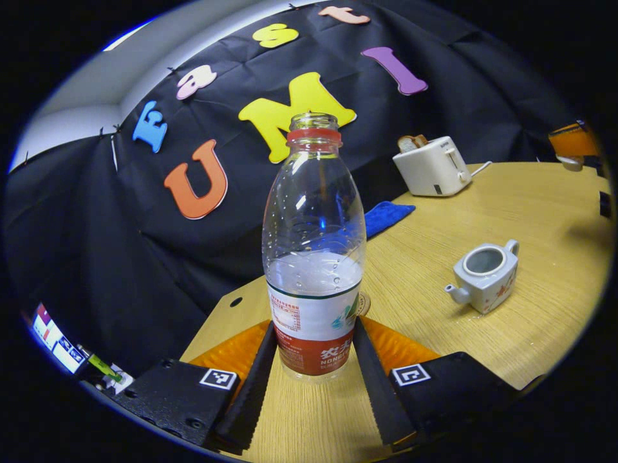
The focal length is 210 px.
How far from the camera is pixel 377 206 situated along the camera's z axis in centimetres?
59.8

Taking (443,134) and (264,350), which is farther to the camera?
(443,134)

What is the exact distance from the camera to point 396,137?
54.3 cm

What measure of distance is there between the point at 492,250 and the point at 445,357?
13.2 centimetres

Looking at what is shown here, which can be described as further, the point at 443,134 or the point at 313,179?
the point at 443,134

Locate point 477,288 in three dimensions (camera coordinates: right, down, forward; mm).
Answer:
(132, 50, 115)

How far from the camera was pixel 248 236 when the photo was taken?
2.181 feet

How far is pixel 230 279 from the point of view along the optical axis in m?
0.73

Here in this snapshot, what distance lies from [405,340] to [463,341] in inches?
3.86

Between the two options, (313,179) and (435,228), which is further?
(435,228)

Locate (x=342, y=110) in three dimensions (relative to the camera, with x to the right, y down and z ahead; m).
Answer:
(0.101, -0.427, 0.532)

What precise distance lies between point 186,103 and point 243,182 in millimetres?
591

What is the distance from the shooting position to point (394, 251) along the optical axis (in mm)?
378

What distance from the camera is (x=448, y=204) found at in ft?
1.34

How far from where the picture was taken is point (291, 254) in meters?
0.10

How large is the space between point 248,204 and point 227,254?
8.61 inches

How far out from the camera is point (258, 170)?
2.028 ft

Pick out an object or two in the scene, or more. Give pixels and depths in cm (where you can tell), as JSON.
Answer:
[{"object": "coaster", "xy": [363, 303], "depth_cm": 27.3}, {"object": "clear water bottle", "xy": [314, 244]}, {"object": "white lid", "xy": [568, 162]}, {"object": "white teapot", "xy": [485, 275], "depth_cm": 11.6}]
